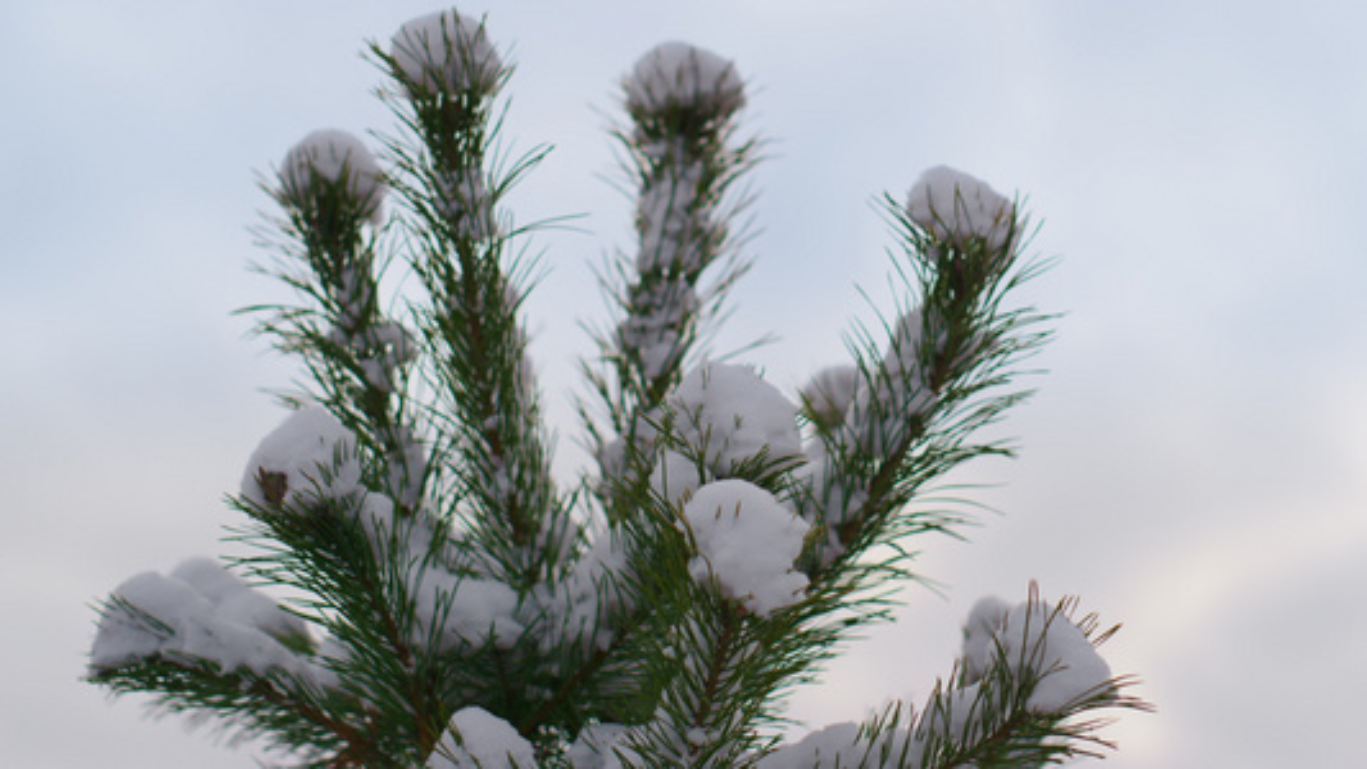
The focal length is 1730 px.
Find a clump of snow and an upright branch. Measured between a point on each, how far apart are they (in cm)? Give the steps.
Clump of snow: pixel (198, 624), depth ≈ 87.5 cm
Upright branch: pixel (473, 301), depth ≈ 93.7 cm
Offset across the image ≈ 21.2 cm
Depth offset = 93.7 − 87.5 = 6.2 cm
Distance = √(offset across the image² + depth offset²) = √(21.2² + 6.2²) = 22.1 cm
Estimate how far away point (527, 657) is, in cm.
88.4
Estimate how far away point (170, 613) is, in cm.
88.4
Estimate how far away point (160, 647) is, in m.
0.884
